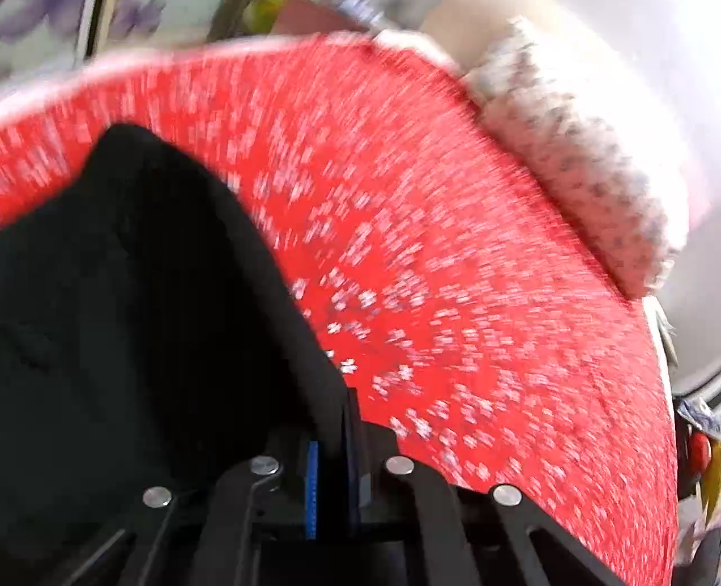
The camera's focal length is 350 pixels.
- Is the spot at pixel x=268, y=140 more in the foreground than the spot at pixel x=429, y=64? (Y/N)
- Y
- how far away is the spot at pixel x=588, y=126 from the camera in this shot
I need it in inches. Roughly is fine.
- About 25 inches
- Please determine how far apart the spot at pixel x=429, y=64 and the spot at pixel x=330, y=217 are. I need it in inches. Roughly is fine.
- About 35 inches
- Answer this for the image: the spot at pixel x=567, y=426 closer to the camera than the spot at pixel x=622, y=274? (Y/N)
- Y
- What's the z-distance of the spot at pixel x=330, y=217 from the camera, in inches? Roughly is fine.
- About 11 inches
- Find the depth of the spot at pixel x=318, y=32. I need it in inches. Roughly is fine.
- About 41 inches
